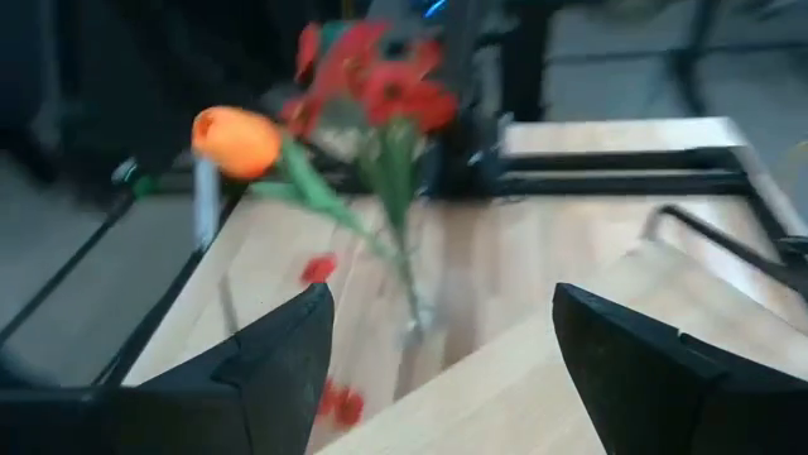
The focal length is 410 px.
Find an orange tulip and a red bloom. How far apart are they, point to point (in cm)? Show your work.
Orange tulip: at (236, 138), depth ≈ 21.4 cm
Red bloom: at (321, 266), depth ≈ 54.3 cm
Gap across the image ≈ 10.1 cm
Depth gap = 54.3 − 21.4 = 32.9 cm
Total distance = √(gap across the image² + depth gap²) = √(10.1² + 32.9²) = 34.4 cm
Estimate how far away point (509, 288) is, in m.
0.476
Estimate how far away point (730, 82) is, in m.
2.185
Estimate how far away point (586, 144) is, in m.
0.640
